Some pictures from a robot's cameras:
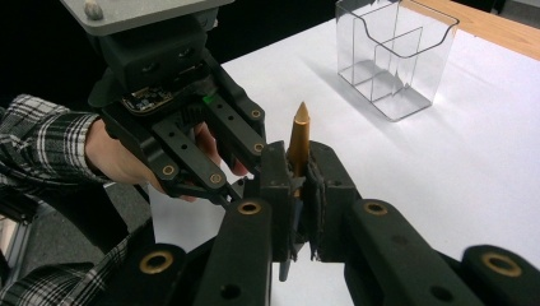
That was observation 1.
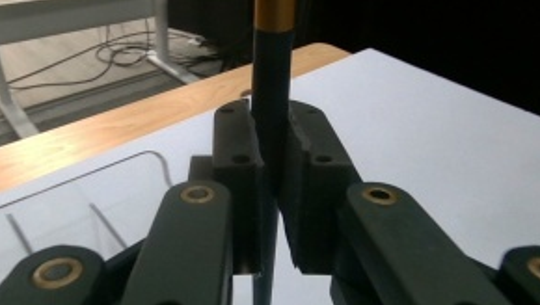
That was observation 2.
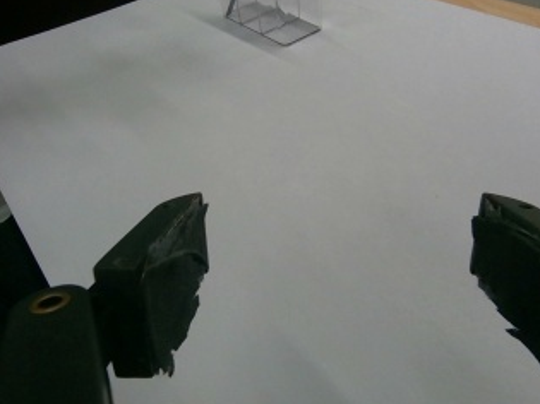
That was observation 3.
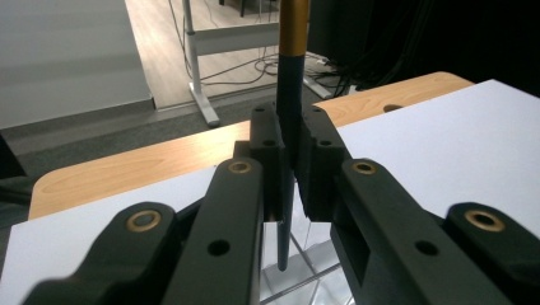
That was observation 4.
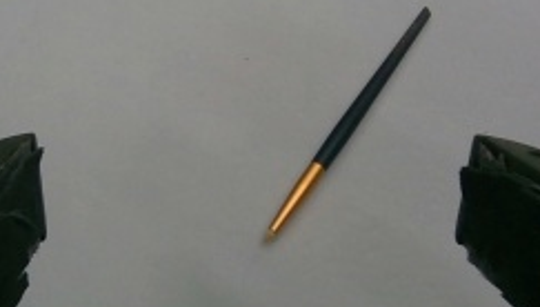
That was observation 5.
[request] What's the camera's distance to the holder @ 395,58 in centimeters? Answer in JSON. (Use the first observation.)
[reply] {"answer_cm": 26.7}
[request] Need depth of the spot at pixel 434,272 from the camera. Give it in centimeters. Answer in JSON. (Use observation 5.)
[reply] {"answer_cm": 19.2}
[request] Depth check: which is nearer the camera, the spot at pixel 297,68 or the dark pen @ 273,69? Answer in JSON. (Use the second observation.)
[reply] {"answer": "dark pen @ 273,69"}
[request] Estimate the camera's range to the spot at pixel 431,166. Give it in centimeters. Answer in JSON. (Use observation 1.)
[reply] {"answer_cm": 27.4}
